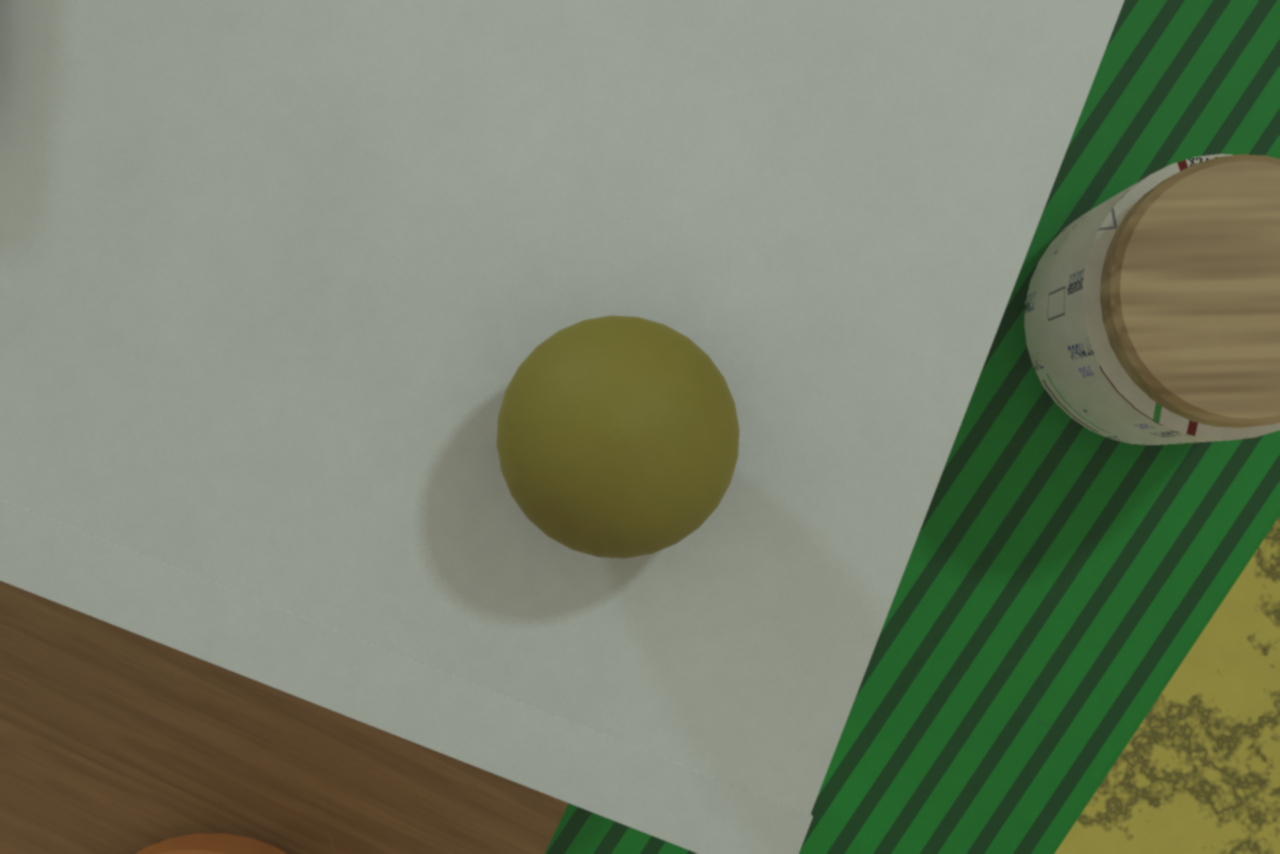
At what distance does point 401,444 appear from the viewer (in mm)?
352

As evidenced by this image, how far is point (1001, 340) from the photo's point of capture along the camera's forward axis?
607 mm

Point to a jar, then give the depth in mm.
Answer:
[1167, 306], 502 mm

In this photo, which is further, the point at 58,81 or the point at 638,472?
the point at 58,81

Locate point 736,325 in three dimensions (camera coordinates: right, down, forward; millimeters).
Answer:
(17, -18, 353)

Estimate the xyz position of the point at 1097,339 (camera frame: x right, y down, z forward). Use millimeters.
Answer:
(118, -23, 521)

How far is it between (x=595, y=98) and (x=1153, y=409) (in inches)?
8.80

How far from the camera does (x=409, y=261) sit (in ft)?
1.158

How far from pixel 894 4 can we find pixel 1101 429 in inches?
10.24

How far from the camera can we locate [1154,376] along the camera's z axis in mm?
502

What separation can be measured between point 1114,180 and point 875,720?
0.582 ft

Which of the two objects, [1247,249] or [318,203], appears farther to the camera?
[1247,249]

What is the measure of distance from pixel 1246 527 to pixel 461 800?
0.248 metres

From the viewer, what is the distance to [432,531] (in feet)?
1.154

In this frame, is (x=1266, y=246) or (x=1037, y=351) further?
(x=1037, y=351)

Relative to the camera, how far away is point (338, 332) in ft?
1.156

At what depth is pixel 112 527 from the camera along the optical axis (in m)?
0.352

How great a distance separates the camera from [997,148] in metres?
0.353
